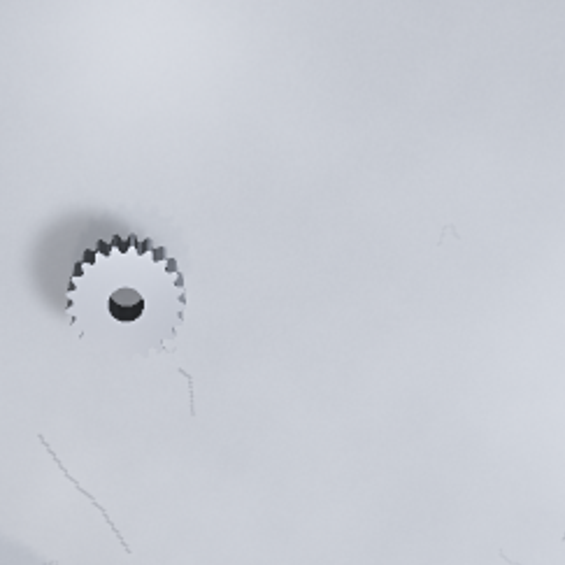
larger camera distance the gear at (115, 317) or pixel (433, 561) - Pixel (433, 561).
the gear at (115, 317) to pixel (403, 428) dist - 6.7 centimeters.
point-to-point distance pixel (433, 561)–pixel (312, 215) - 8.3 centimeters.
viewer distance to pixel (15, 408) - 22.0 centimeters.
